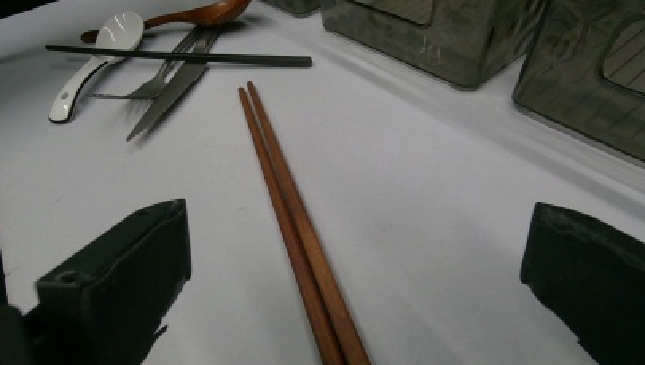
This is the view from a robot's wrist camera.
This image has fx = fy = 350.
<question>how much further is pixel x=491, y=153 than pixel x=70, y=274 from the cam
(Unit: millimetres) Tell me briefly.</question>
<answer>123 millimeters more distance.</answer>
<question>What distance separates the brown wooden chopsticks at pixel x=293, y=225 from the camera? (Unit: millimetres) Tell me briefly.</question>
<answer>Estimated at 165 millimeters.</answer>
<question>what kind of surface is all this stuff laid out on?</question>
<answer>a plain white tabletop</answer>
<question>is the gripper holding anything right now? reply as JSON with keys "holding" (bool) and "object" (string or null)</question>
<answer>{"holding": false, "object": null}</answer>
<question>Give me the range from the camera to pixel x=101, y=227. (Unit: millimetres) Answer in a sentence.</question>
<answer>That's 180 millimeters.</answer>
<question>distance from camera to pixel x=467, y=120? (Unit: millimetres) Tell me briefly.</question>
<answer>Around 198 millimeters.</answer>
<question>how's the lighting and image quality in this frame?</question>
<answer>It's somewhat dim and grainy, with soft detail, but the main objects are still easy to make out.</answer>
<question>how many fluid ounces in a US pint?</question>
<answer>16 fl oz</answer>
